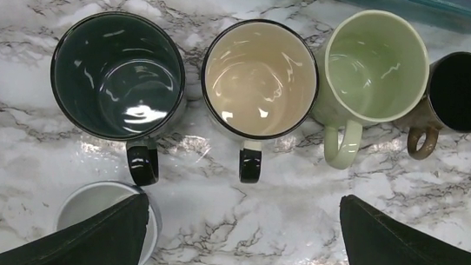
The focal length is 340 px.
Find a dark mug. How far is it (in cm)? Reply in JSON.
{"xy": [119, 77], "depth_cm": 30.9}
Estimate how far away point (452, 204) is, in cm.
36.8
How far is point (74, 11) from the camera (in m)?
0.313
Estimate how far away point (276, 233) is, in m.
0.339
